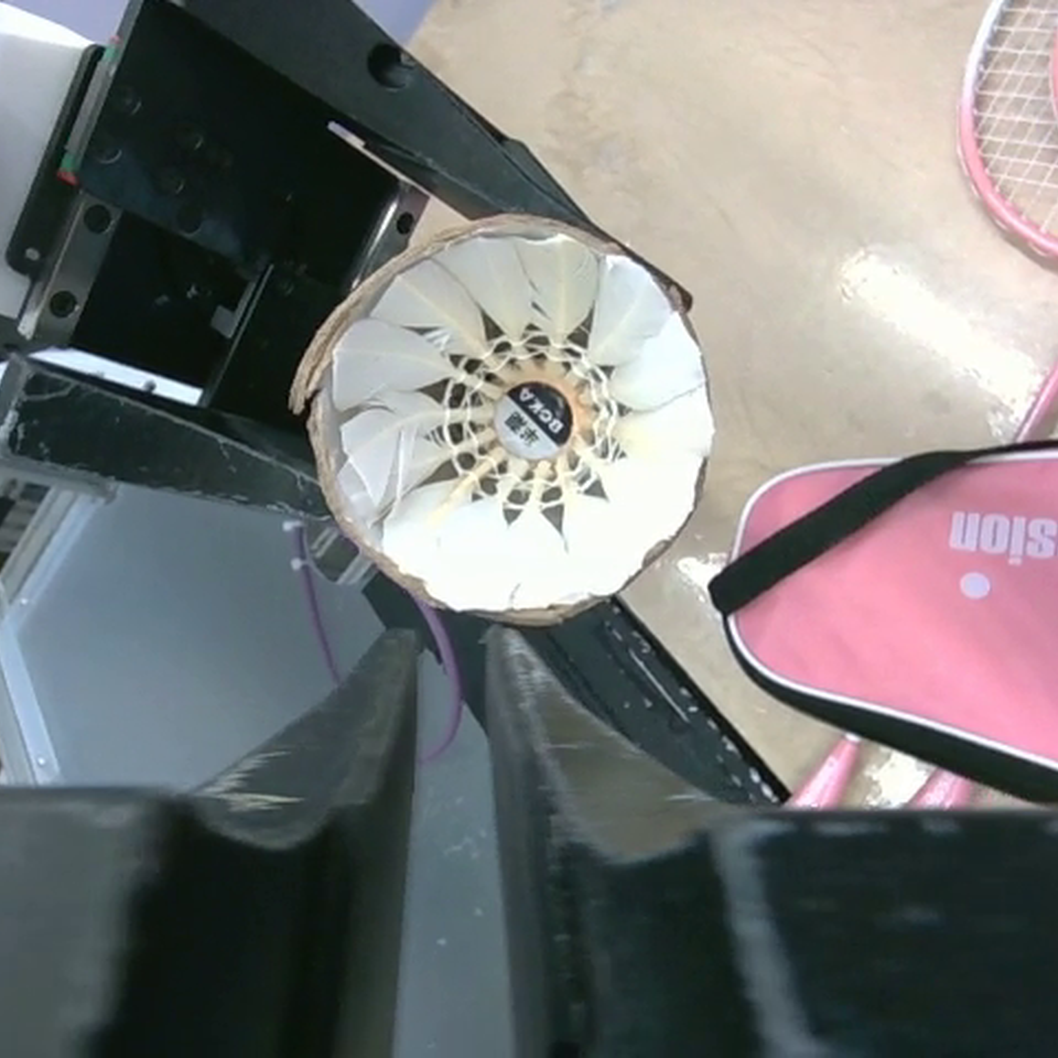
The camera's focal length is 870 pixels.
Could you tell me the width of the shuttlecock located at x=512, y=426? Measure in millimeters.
66 millimeters

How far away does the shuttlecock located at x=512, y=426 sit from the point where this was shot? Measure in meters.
0.165 meters

